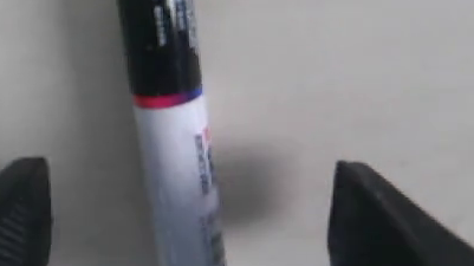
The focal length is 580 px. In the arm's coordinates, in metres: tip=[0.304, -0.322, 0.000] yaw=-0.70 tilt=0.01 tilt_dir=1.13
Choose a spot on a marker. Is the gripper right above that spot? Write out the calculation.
Marker: pixel (169, 86)
Where the gripper would land: (198, 203)
Error right in the image: about -0.006 m
Error up in the image: about 0.026 m
Image right, in the arm's axes = (cos(yaw), sin(yaw)) = (cos(-0.70), sin(-0.70)) = (0.765, -0.644)
Image up, in the arm's axes = (-sin(yaw), cos(yaw)) = (0.644, 0.765)
Move = error right * image right + error up * image up = -0.006 * (0.765, -0.644) + 0.026 * (0.644, 0.765) = (0.012, 0.024) m
Goal = tip + move = (0.304, -0.322) + (0.012, 0.024) = (0.316, -0.298) m
Distance to move = sqrt(0.012^2 + 0.024^2) = 0.027 m
Lined up (within 0.02 m)? 0.027 >= 0.02, so no
